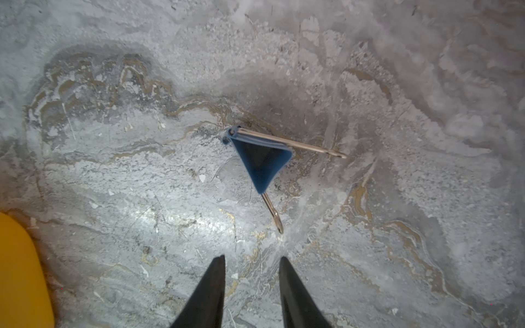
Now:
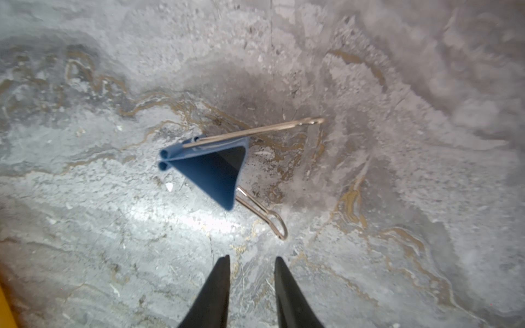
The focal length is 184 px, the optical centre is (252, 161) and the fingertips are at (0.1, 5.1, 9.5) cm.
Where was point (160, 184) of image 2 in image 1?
[194, 175]
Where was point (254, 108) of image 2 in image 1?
[280, 114]
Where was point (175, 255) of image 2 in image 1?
[202, 240]
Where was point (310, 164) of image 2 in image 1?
[326, 163]
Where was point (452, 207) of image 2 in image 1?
[445, 205]
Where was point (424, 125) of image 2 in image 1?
[422, 133]
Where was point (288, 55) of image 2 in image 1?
[311, 70]
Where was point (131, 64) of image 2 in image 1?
[178, 72]
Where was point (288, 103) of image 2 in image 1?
[309, 110]
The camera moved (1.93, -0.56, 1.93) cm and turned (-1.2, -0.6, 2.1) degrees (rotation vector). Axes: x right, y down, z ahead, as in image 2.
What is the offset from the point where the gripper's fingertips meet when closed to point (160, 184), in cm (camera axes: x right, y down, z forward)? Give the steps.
Same point in image 1: (194, 175)
Lens distortion: small
With the camera's turn undone = (194, 175) rotated by (1.2, 0.6, -2.1) degrees = (197, 173)
Disparity in x = 197 - 160 = 37 px
Pixels from centre = 197 - 252 = -55 px
Depth = (focal length · move right - pixels from centre · move ahead) / disparity = (184 · 1.93 - (-55) · 1.93) / 37 = (355.12 - (-106.15)) / 37 = 461.27 / 37 = 12.5 cm
Right of the camera ≈ -6.2 cm
Down from the camera ≈ 1.4 cm
Offset = (right, down, depth) - fingertips = (-6.2, 1.4, 12.5) - (0.1, 5.1, 9.5) = (-6.3, -3.7, 3.0) cm
Would closing now pinch that exact spot? no
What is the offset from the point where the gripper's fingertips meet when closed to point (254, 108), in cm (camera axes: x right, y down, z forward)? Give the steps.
Same point in image 1: (280, 114)
Lens distortion: small
With the camera's turn undone = (280, 114) rotated by (1.2, 0.6, -2.1) degrees = (280, 109)
Disparity in x = 280 - 254 = 26 px
Pixels from centre = 280 - 252 = 28 px
Depth = (focal length · move right - pixels from centre · move ahead) / disparity = (184 · 1.93 - 28 · 1.93) / 26 = (355.12 - 54.04) / 26 = 301.08 / 26 = 11.6 cm
Right of the camera ≈ 0.1 cm
Down from the camera ≈ -3.1 cm
Offset = (right, down, depth) - fingertips = (0.1, -3.1, 11.6) - (0.1, 5.1, 9.5) = (0.0, -8.2, 2.1) cm
Would closing now pinch that exact spot? no
